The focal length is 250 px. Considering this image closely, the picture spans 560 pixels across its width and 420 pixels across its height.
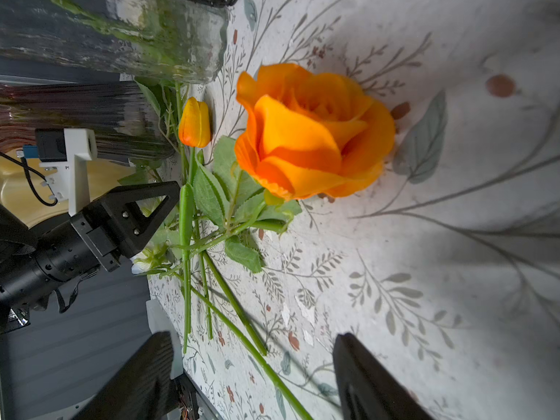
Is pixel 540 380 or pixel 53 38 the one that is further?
pixel 53 38

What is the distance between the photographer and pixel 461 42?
0.304ft

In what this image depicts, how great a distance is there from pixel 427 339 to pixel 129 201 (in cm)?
26.4

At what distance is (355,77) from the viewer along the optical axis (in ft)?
0.406

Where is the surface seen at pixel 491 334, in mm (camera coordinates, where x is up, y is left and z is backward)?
(-42, -76, -99)

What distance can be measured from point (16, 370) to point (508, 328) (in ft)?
3.071

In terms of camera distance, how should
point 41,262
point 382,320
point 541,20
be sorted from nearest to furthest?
point 541,20, point 382,320, point 41,262

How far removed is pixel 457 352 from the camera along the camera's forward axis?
0.108 m

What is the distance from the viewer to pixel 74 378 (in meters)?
0.621

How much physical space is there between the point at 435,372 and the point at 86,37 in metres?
0.277

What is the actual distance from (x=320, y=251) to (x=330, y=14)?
4.81 inches

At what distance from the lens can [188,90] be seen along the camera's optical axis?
0.942 feet

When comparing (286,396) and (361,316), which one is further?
(286,396)

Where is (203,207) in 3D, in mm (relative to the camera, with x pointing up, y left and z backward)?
(2, 68, -209)

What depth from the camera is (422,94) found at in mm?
104

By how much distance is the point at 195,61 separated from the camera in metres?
0.208

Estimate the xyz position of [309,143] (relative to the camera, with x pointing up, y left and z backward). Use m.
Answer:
(0.023, -0.010, -0.093)

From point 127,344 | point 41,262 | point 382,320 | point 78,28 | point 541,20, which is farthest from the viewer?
point 127,344

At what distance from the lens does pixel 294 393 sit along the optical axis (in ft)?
0.652

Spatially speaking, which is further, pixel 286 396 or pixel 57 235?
pixel 57 235

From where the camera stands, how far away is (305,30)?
0.469 ft

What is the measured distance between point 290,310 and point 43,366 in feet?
2.639
